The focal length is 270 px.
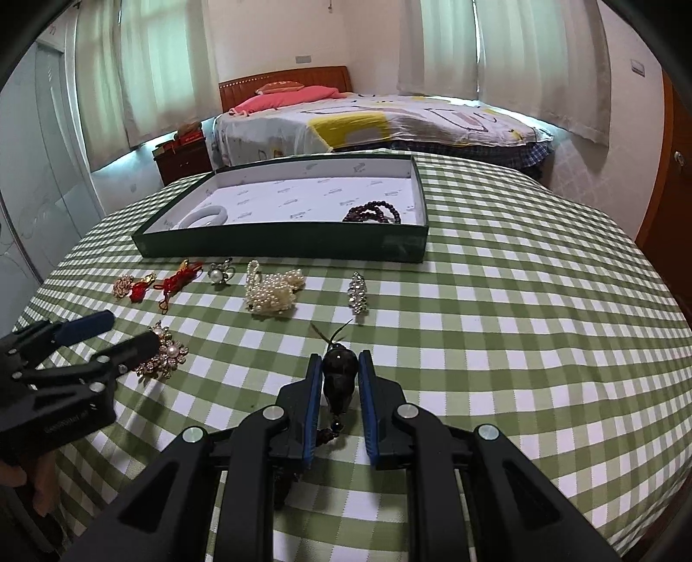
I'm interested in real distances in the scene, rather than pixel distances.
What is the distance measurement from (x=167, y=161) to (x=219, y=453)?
2.331 m

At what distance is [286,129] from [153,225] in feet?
1.625

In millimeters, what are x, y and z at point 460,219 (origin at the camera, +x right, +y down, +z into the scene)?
(133, -84, 258)

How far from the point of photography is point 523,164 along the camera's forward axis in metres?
0.955

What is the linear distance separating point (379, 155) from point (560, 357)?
33.0 centimetres

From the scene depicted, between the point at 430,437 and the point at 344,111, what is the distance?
0.804 m

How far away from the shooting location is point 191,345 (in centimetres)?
16.7

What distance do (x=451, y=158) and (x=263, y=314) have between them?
1.738ft

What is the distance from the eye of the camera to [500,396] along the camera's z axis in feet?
0.396

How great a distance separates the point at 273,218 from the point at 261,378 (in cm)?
19.8

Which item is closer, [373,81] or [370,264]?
[370,264]

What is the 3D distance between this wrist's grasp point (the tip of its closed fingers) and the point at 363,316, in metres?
0.053

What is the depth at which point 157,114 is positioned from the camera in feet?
4.825

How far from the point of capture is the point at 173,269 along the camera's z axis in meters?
0.239

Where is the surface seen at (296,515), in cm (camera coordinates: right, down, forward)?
(-1.9, 9.9, 8.9)

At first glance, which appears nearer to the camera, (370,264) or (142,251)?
(370,264)

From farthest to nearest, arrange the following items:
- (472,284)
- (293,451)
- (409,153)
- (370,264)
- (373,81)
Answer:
(373,81) > (409,153) > (370,264) > (472,284) > (293,451)

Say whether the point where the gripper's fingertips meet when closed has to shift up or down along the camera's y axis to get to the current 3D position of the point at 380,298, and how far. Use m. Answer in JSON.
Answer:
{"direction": "up", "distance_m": 0.035}

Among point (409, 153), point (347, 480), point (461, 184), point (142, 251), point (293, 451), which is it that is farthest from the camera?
point (409, 153)

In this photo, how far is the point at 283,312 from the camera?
0.601ft

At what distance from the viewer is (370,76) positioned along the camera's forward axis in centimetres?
192.9

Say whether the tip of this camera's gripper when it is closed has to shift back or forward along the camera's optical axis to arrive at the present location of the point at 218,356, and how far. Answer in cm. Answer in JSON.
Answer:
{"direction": "forward", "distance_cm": 2.9}

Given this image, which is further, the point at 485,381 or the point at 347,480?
the point at 485,381

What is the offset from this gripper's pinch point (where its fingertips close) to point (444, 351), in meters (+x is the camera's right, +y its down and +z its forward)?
(0.062, -0.004, 0.019)

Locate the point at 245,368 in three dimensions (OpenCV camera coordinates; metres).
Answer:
(-0.057, 0.044, 0.152)

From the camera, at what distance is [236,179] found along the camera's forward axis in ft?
1.283

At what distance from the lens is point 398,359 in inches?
5.83
